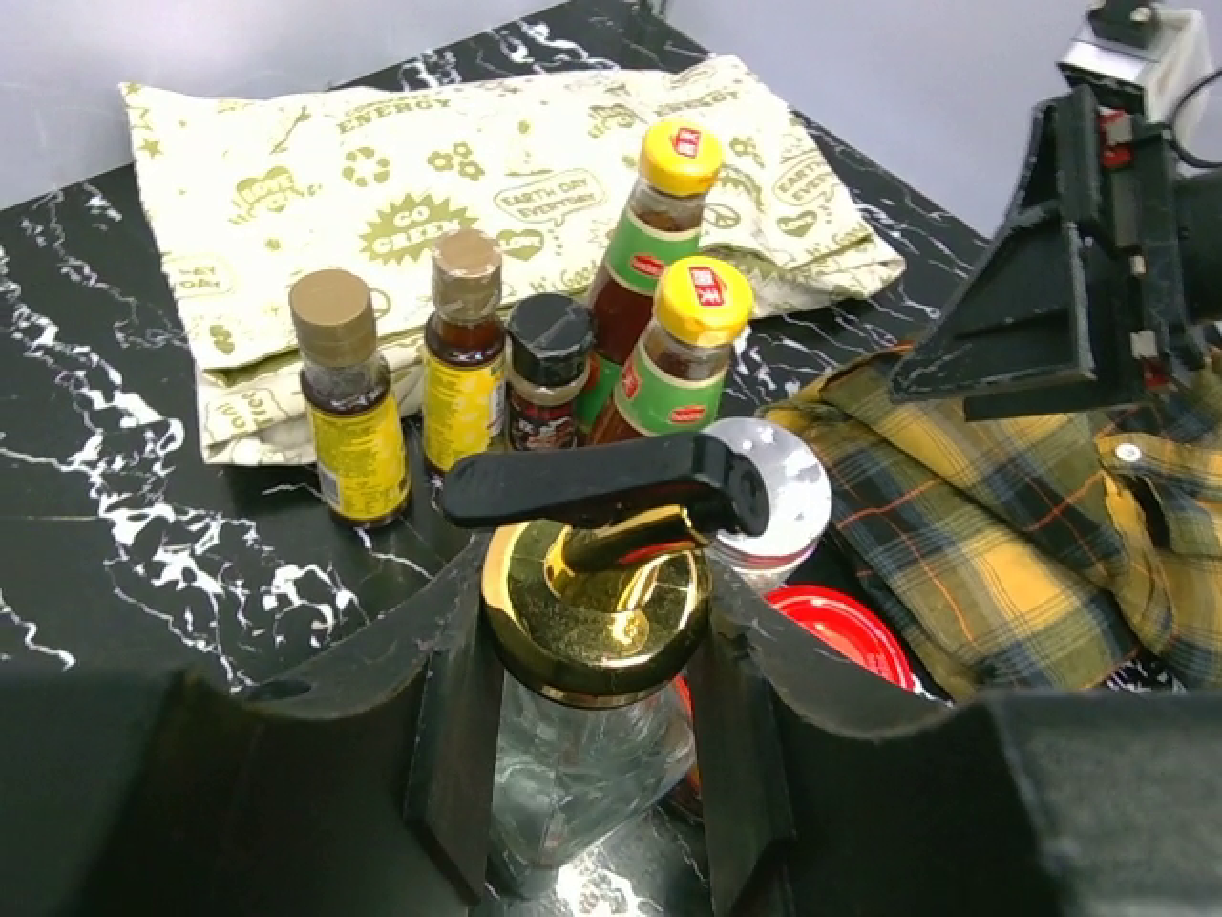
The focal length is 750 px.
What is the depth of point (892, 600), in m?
0.401
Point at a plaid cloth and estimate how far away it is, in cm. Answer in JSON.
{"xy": [1033, 549], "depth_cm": 41.9}
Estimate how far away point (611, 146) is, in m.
0.506
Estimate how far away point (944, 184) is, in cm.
66.1
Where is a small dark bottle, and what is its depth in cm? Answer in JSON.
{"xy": [346, 373], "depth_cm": 28.8}
